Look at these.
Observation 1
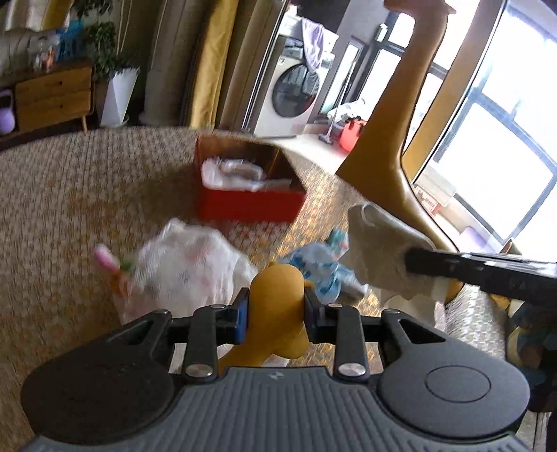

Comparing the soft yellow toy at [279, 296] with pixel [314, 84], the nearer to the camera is the soft yellow toy at [279, 296].
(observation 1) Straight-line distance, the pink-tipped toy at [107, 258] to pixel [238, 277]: 152 mm.
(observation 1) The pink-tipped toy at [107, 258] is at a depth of 207 mm.
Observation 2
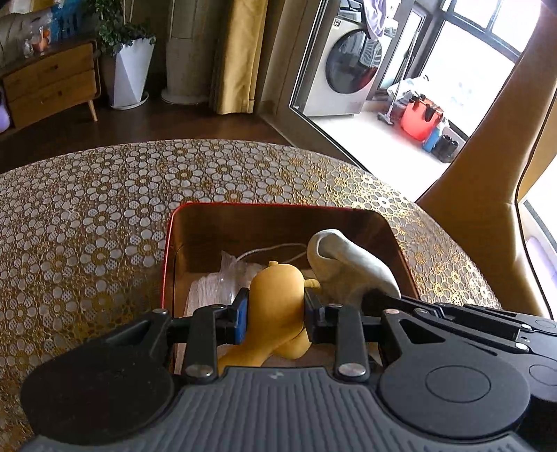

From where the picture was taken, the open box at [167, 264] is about 156 mm away.
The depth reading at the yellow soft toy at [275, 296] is 125 mm.
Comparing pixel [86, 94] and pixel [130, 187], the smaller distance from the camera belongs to pixel [130, 187].
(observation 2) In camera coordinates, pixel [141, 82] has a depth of 1111 mm.
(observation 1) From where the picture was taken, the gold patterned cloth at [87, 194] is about 359 mm away.
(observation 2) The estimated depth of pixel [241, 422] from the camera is 46 mm.
